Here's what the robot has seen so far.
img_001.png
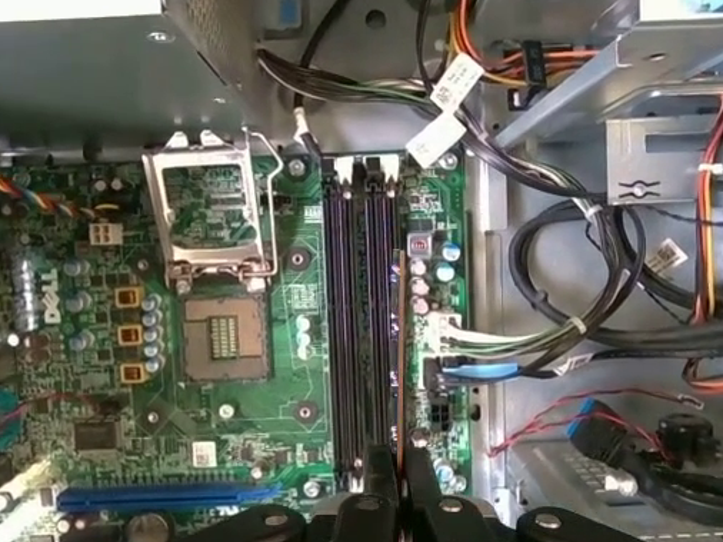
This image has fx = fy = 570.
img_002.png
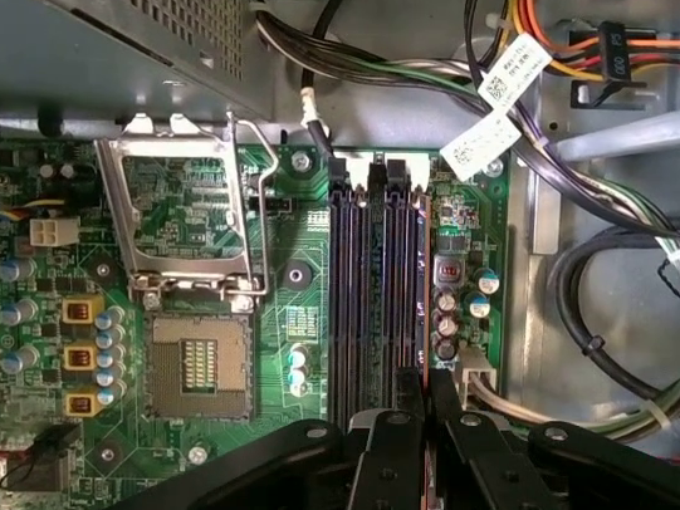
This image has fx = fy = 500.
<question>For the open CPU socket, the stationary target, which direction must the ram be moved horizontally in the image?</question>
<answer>left</answer>
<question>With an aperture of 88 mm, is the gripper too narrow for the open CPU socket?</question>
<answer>nope</answer>
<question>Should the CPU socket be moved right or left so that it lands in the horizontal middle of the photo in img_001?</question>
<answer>right</answer>
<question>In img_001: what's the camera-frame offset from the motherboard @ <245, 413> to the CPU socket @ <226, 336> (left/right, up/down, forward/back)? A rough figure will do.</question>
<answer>left: 8 mm, up: 38 mm, back: 4 mm</answer>
